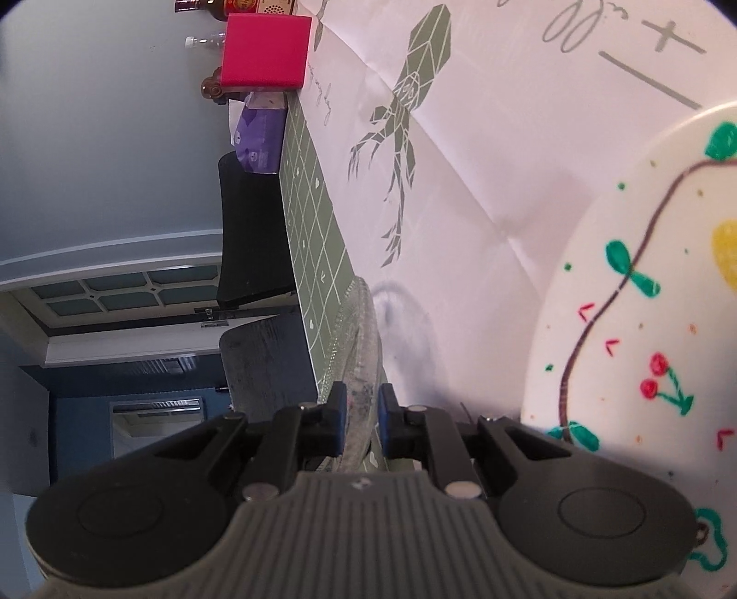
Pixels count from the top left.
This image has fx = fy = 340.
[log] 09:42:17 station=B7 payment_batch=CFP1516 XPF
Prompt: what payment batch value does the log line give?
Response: the payment batch value is CFP1516 XPF.

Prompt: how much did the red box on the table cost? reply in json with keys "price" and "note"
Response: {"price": null, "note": "can't tell the price from a photo"}

Prompt: how much further back is point (346, 113) compared to point (529, 411)
Response: 16.1 centimetres.

Prompt: Which is nearer to the camera, would you say: the painted white plate at pixel (645, 300) or point (235, 52)?
Response: The painted white plate at pixel (645, 300).

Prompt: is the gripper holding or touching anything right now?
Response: there's a clear, see-through item right by the fingertips, but i can't tell for sure if it's actually being gripped.

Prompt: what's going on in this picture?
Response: a black gripper is over a table seen sideways, with a hand-painted plate, a clear see-through item, printed white paper and a green cloth with white lines, plus chairs and a doorway behind.

